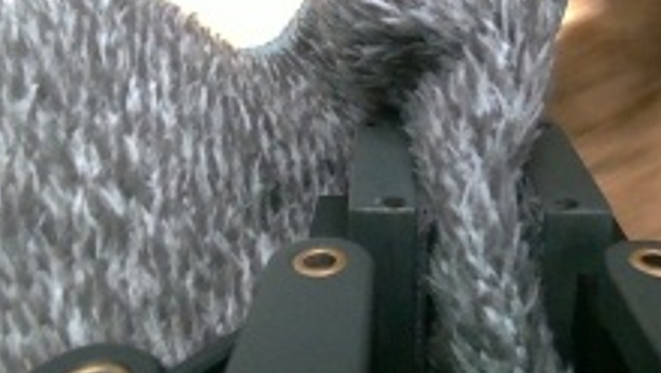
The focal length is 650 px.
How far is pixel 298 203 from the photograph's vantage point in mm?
132

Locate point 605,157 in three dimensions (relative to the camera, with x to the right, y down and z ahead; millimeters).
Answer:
(71, -7, 162)

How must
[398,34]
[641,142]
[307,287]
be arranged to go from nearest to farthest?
1. [307,287]
2. [398,34]
3. [641,142]

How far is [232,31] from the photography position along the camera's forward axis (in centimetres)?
26.3

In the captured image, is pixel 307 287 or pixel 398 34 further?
pixel 398 34

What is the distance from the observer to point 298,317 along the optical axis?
0.226 ft

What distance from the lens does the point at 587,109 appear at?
16.2 cm

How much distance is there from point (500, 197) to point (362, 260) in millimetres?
21

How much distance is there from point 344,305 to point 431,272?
0.021 meters

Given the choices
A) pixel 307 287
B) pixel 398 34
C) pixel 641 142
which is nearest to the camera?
pixel 307 287

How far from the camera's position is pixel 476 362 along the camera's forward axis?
8.0cm

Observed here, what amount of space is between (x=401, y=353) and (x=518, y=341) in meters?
0.016

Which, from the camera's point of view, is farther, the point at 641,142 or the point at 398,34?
the point at 641,142

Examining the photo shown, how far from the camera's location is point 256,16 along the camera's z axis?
265 millimetres

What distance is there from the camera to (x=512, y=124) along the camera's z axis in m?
0.088

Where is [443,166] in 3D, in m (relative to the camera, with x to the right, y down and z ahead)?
(0.016, -0.003, 0.089)

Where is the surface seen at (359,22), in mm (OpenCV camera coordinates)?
(4, -25, 98)

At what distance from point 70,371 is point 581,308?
0.058m

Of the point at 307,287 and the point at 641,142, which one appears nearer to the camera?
the point at 307,287

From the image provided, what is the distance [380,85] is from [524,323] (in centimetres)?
4.6

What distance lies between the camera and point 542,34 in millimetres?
90

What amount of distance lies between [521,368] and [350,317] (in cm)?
2.4

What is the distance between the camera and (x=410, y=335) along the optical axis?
0.279ft
